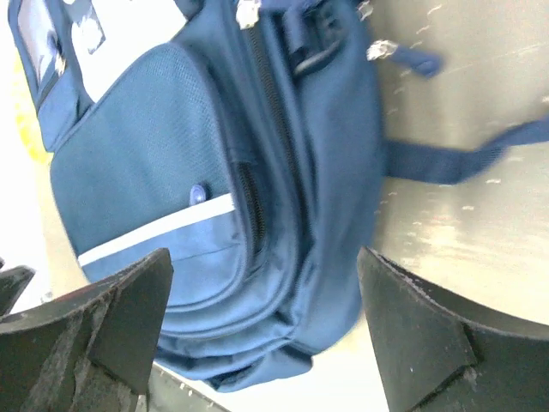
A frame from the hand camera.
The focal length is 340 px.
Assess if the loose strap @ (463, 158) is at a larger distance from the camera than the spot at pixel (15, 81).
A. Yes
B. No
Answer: B
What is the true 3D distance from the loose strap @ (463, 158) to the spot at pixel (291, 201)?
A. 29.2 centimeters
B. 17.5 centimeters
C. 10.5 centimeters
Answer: C
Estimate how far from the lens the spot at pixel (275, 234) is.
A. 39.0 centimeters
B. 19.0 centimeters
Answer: B
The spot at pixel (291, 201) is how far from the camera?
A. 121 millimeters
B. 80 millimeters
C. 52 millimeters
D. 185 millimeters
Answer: D
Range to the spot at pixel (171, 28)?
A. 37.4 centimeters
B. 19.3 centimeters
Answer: B
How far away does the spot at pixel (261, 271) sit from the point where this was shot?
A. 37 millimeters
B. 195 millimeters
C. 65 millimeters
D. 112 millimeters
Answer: B
